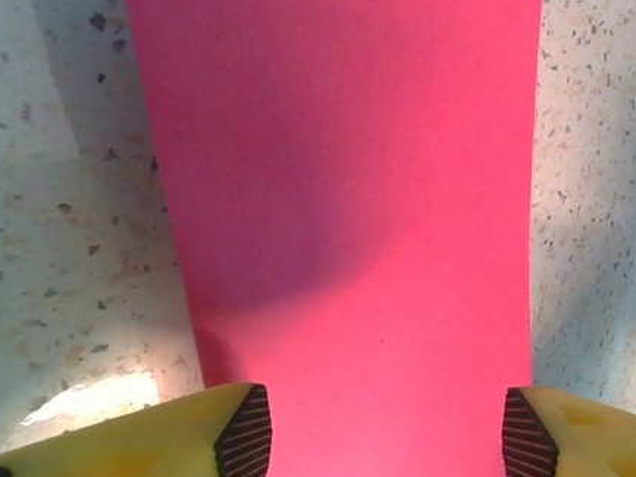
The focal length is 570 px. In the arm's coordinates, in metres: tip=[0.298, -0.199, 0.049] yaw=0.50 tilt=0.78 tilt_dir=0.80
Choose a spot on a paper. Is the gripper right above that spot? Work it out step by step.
Paper: at (350, 187)
Where the gripper would land: (274, 337)
Gap right in the picture ≈ 0.018 m
Gap up in the picture ≈ 0.029 m
Picture right, in the arm's axes = (cos(yaw), sin(yaw)) = (cos(0.50), sin(0.50)) = (0.878, 0.479)
Picture up, in the arm's axes = (-sin(yaw), cos(yaw)) = (-0.479, 0.878)
Move = gap right × picture right + gap up × picture up = 0.018 × (0.878, 0.479) + 0.029 × (-0.479, 0.878) = (0.002, 0.034) m
Target = tip + move = (0.298, -0.199) + (0.002, 0.034) = (0.300, -0.165) m
Length of the move = √(0.002² + 0.034²) = 0.034 m
Lined up (within 0.02 m)? 0.034 ≥ 0.02, so no
